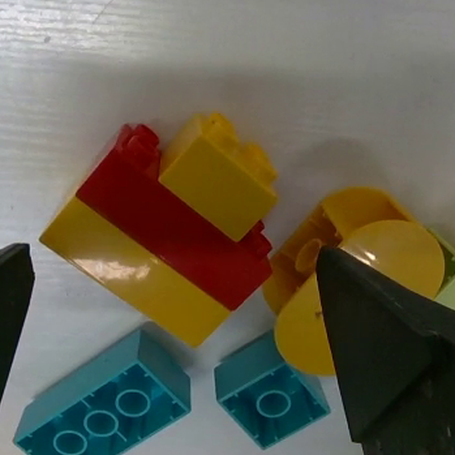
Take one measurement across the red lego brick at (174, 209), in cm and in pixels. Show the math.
Physical size ≈ 6.4 cm
Opposite edges: (105, 157), (266, 278)
Apparent size = √((266 - 105)² + (278 - 157)²) = 201 px
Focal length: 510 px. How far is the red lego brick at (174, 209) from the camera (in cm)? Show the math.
Depth = focal length · physical size / apparent size = 510 · 6.4 / 201 = 16.2 cm
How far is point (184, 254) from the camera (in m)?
0.16
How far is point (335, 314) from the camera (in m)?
0.13
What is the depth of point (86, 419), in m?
0.19
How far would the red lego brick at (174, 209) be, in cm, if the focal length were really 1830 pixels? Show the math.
Depth = focal length · physical size / apparent size = 1830 · 6.4 / 201 = 58.3 cm
